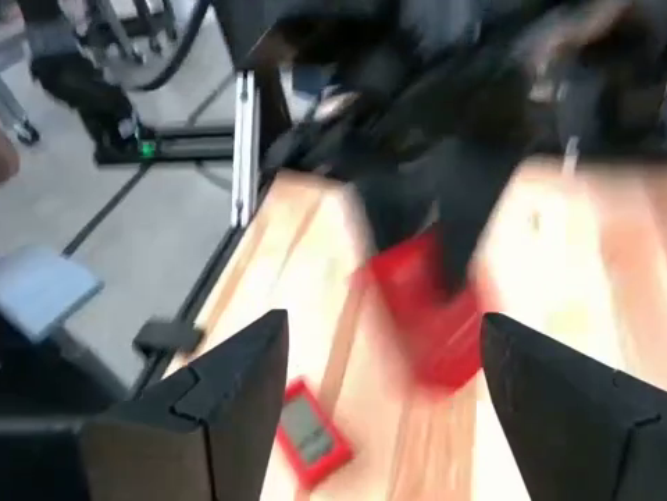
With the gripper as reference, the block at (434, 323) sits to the right.
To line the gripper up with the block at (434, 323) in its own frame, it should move 0.023 m right and 0.030 m down.
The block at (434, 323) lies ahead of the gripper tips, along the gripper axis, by 0.056 m.
